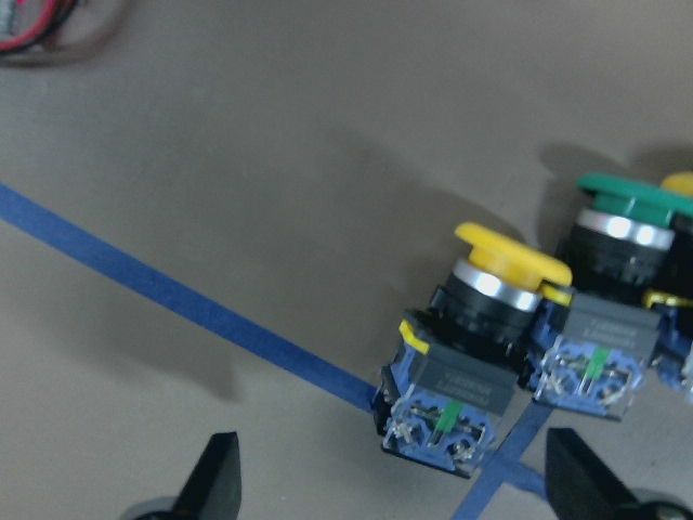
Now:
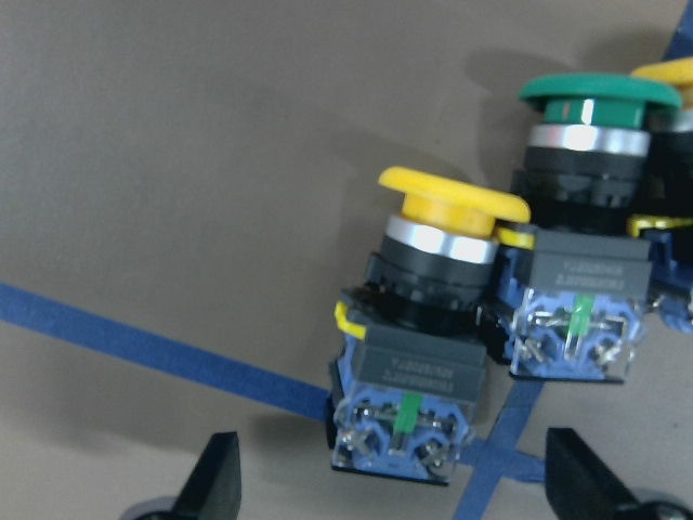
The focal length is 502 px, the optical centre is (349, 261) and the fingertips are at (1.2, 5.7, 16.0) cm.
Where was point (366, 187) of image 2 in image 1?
[438, 231]
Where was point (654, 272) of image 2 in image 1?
[660, 338]
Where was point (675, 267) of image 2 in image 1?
[676, 336]
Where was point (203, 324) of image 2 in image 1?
[287, 318]
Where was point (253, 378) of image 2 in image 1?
[319, 368]
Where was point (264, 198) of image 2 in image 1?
[356, 227]
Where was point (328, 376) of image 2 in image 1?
[380, 376]
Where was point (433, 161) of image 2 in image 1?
[497, 220]
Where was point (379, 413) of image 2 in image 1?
[426, 413]
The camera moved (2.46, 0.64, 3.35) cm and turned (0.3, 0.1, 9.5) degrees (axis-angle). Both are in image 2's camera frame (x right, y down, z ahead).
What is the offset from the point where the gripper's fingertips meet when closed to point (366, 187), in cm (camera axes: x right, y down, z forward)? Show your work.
In image 1: (438, 231)
Lens distortion: small
With the camera's turn undone = (438, 231) rotated by (-0.3, -0.1, -9.5) degrees = (431, 219)
Disparity in x = 431 − 366 = 65 px
Pixels from centre = 431 − 349 = 82 px
Depth = (focal length × move right − pixels from centre × move ahead) ÷ disparity = (502 × 2.46 − 82 × 3.35) ÷ 65 = (1234.92 − 274.7) ÷ 65 = 960.22 ÷ 65 = 14.8 cm
Right of the camera = (x − centre x) × depth ÷ focal length = (366 − 349) × 14.8 ÷ 502 = 0.5 cm
Down from the camera = (y − centre y) × depth ÷ focal length = (187 − 261) × 14.8 ÷ 502 = -2.2 cm
From the fingertips = (right, down, depth) − fingertips = (0.5, -2.2, 14.8) − (1.2, 5.7, 16.0) = (-0.7, -7.9, -1.2) cm
Between the fingers? no
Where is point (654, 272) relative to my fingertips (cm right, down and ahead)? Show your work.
In image 1: (660, 338)
Lens distortion: small
With the camera's turn undone = (660, 338) rotated by (-0.3, -0.1, -9.5) degrees = (668, 288)
Disparity in y = 288 − 272 = 16 px
Pixels from centre = 288 − 261 = 27 px
Depth = (focal length × move down − pixels from centre × move ahead) ÷ disparity = (502 × 0.64 − 27 × 3.35) ÷ 16 = (321.28 − 90.45) ÷ 16 = 230.83 ÷ 16 = 14.4 cm
Right of the camera = (x − centre x) × depth ÷ focal length = (654 − 349) × 14.4 ÷ 502 = 8.7 cm
Down from the camera = (y − centre y) × depth ÷ focal length = (272 − 261) × 14.4 ÷ 502 = 0.3 cm
From the fingertips = (right, down, depth) − fingertips = (8.7, 0.3, 14.4) − (1.2, 5.7, 16.0) = (7.5, -5.4, -1.6) cm
Between the fingers? no
